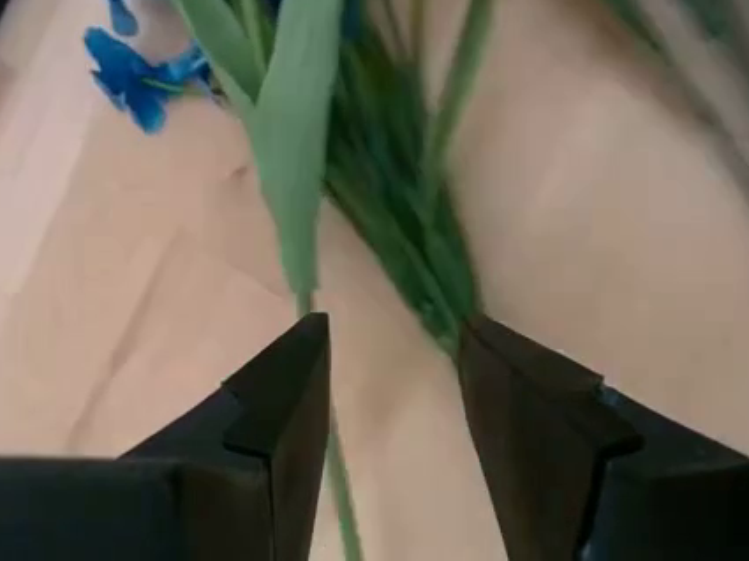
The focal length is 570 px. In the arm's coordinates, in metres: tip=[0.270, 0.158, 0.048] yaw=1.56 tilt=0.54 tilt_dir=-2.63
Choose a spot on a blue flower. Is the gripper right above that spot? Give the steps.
Blue flower: pixel (140, 83)
Going straight down, the gripper lands at: (434, 337)
Gap right in the image ≈ -0.097 m
Gap up in the image ≈ 0.085 m
Image right, in the arm's axes = (cos(yaw), sin(yaw)) = (cos(1.56), sin(1.56)) = (0.011, 1.000)
Image up, in the arm's axes = (-sin(yaw), cos(yaw)) = (-1.000, 0.011)
Move = gap right × image right + gap up × image up = -0.097 × (0.011, 1.000) + 0.085 × (-1.000, 0.011) = (-0.086, -0.096) m
Target = tip + move = (0.270, 0.158) + (-0.086, -0.096) = (0.184, 0.062) m
Distance to move = √((-0.086)² + (-0.096)²) = 0.129 m
Lined up (within 0.02 m)? 0.129 ≥ 0.02, so no
